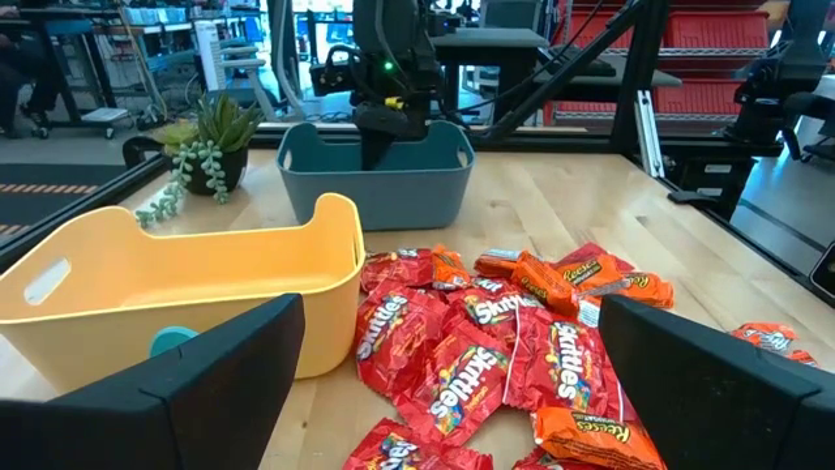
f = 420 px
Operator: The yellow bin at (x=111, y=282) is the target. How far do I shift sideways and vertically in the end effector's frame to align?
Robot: The in-plane displacement from the gripper axis to the yellow bin at (x=111, y=282) amounts to 0.249 metres to the left and 0.085 metres down.
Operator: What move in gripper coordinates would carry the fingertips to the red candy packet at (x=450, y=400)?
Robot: It's 0.007 metres to the right, 0.121 metres down and 0.109 metres forward in the gripper's frame.
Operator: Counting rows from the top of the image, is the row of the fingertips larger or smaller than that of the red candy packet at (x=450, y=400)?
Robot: The row number is smaller for the fingertips.
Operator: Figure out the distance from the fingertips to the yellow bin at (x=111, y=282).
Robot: That's about 0.327 metres.
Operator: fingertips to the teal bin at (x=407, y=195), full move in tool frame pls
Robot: Using the gripper's own axes, the move from the fingertips to the teal bin at (x=407, y=195) is 0.025 metres to the left, 0.049 metres down and 0.324 metres forward.
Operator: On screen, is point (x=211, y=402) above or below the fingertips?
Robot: Point (x=211, y=402) appears below the fingertips in the photo.
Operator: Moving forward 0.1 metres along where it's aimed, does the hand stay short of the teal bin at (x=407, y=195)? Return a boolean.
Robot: true
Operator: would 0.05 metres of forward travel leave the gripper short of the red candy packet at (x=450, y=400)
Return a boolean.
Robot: true
